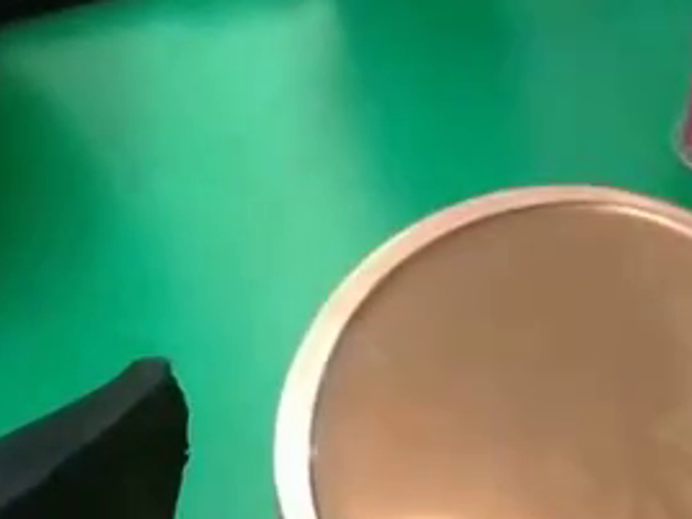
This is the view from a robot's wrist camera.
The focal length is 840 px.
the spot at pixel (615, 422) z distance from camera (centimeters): 9
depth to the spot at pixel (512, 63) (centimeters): 27
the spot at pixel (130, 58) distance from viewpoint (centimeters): 31
